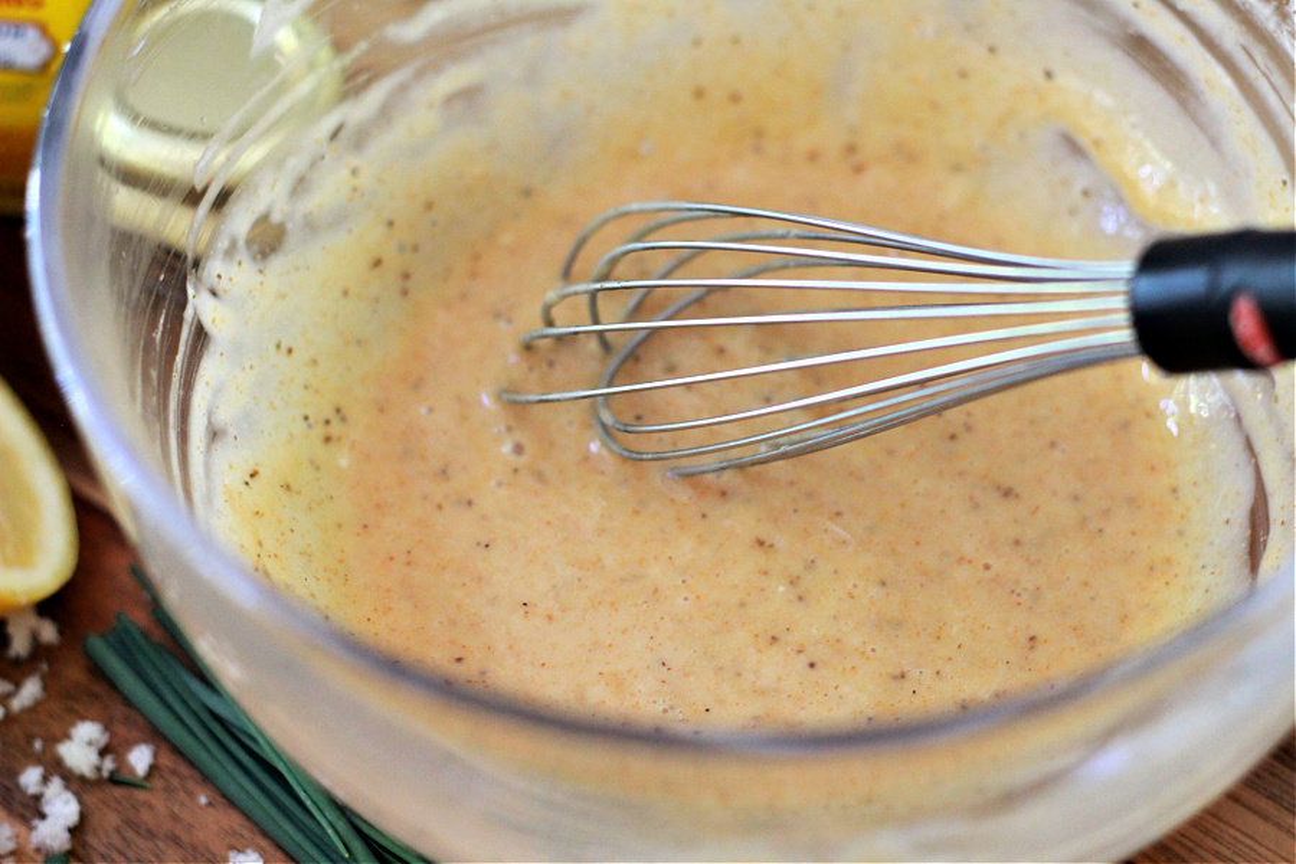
For the white bread crumb at pixel (55, 818), the width is 0.3 inches.
At full length, the white bread crumb at pixel (55, 818) measures close to 0.5 inches.
